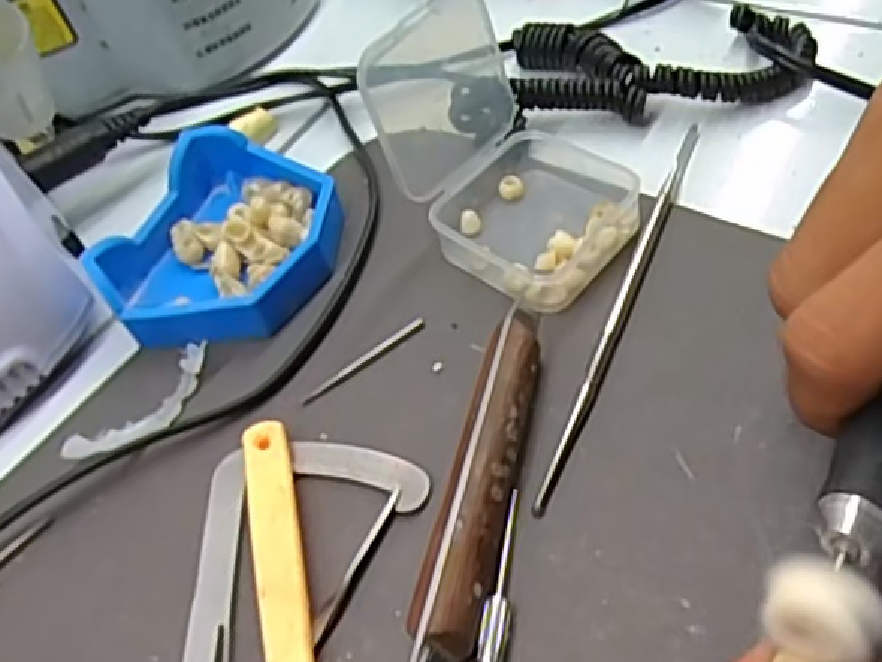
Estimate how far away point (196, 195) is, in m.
0.292
